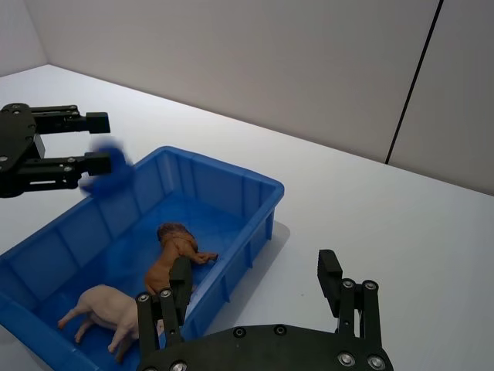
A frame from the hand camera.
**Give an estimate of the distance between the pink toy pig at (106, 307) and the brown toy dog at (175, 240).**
9.1 cm

